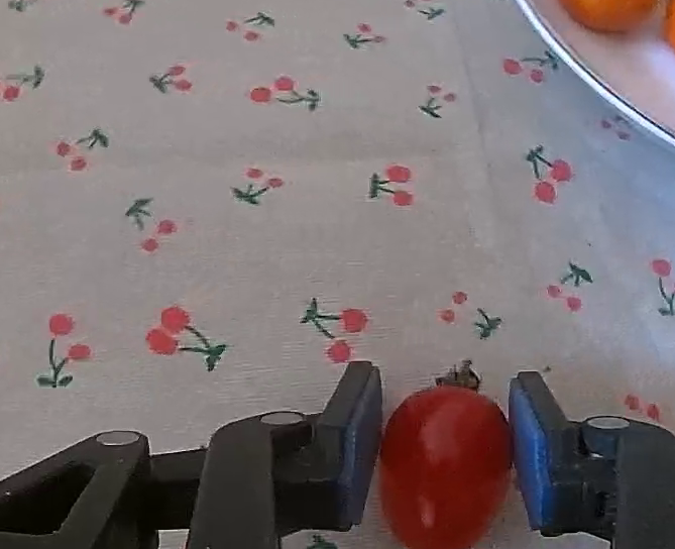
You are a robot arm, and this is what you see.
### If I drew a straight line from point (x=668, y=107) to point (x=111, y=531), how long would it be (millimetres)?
~204 millimetres

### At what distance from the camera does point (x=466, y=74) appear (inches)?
~8.8 inches

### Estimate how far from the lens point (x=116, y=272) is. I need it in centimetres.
~18.3 centimetres

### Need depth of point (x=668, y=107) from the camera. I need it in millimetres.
~216 millimetres

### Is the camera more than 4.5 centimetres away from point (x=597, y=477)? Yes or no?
yes

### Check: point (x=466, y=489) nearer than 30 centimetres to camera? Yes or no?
yes

